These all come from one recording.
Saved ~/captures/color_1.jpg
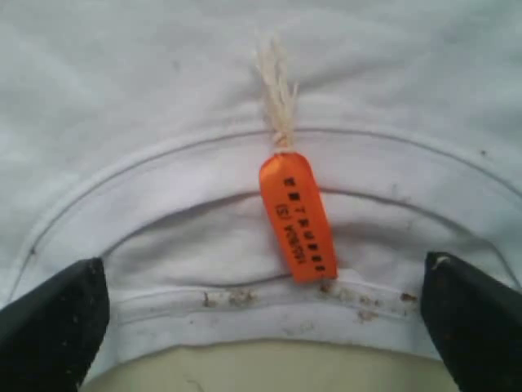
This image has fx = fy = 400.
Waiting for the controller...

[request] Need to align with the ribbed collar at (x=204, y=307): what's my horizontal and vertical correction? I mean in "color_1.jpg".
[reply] 0.020 m left, 0.016 m down
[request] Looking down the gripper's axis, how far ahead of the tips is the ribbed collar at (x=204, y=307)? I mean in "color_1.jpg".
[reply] 0.010 m
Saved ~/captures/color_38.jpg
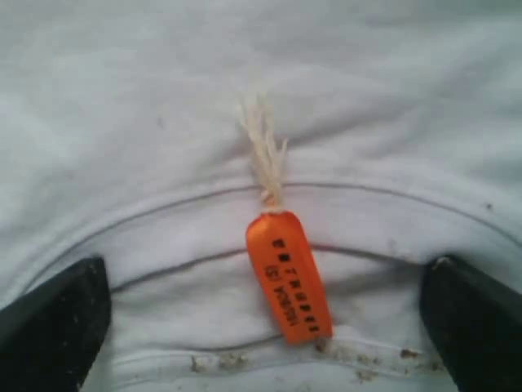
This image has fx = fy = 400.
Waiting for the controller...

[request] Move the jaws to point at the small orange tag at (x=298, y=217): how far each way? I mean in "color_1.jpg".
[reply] 0.009 m right, 0.024 m up
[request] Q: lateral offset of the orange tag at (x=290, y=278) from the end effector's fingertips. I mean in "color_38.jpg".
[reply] 0.006 m right
